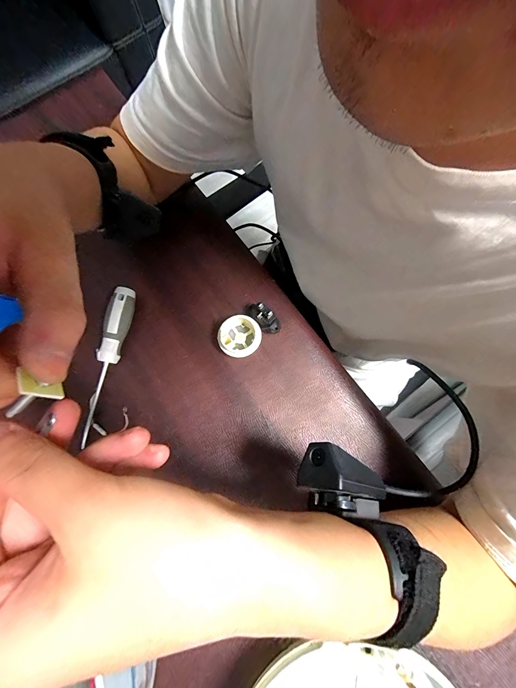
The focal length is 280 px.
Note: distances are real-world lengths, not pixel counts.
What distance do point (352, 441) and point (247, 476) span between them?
11.6cm

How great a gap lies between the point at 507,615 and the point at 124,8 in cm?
167.4

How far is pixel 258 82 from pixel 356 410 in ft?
0.992

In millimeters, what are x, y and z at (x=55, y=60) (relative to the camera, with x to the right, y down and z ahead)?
(-667, -938, 922)

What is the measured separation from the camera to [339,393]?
12.21 inches

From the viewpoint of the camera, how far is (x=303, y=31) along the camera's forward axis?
0.566ft

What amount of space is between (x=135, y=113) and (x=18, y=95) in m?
1.200

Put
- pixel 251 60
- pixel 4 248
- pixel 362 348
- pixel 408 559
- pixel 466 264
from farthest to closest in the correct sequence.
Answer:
pixel 362 348 → pixel 251 60 → pixel 466 264 → pixel 408 559 → pixel 4 248

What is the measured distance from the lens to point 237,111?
0.233m

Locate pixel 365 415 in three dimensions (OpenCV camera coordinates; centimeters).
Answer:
(11.7, 7.8, 30.5)

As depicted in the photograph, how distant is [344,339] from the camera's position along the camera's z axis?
0.364 meters

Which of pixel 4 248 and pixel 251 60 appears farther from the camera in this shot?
pixel 251 60

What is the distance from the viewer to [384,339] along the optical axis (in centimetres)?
28.1

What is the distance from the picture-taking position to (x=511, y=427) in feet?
0.635

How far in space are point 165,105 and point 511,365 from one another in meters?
0.342

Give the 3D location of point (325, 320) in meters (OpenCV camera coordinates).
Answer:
(0.092, -0.031, 0.379)

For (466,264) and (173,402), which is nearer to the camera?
(466,264)

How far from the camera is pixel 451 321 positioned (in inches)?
8.07

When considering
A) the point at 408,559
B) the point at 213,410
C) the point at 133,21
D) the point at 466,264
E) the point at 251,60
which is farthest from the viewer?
the point at 133,21

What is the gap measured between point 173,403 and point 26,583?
0.224 m

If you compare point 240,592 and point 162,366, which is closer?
point 240,592

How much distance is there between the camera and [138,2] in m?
0.985

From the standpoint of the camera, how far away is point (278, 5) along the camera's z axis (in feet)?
0.560
